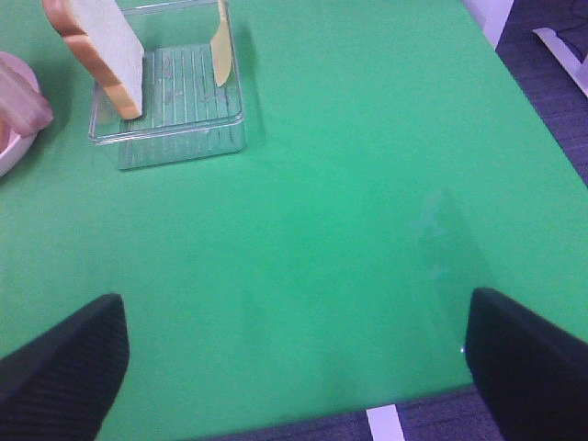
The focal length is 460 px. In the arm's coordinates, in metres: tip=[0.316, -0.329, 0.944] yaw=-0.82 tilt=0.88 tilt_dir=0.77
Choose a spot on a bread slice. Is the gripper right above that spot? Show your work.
Bread slice: at (93, 27)
Going straight down, the gripper lands at: (291, 408)
Gap right in the picture ≈ -0.166 m
Gap up in the picture ≈ 0.291 m
Picture right, in the arm's axes = (cos(yaw), sin(yaw)) = (cos(-0.82), sin(-0.82)) = (0.682, -0.731)
Picture up, in the arm's axes = (-sin(yaw), cos(yaw)) = (0.731, 0.682)
Move = gap right · picture right + gap up · picture up = -0.166 · (0.682, -0.731) + 0.291 · (0.731, 0.682) = (0.100, 0.320) m
New position = tip + move = (0.316, -0.329) + (0.100, 0.320) = (0.416, -0.009) m
Length of the move = √(0.100² + 0.320²) = 0.335 m
Lined up (within 0.02 m)? 0.335 ≥ 0.02, so no
